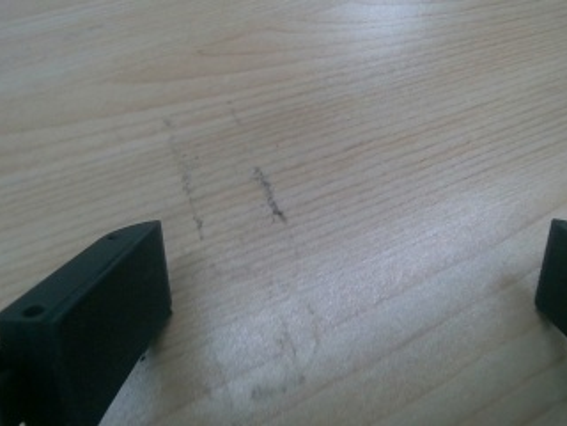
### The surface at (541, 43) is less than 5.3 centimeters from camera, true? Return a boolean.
false

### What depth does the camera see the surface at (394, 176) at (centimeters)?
about 11.0 centimeters

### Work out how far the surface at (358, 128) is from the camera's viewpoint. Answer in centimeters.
about 11.9 centimeters

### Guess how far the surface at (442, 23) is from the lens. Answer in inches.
about 5.4 inches

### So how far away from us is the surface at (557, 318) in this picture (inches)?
about 3.3 inches

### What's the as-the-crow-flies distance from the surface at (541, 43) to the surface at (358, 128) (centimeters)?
about 7.8 centimeters

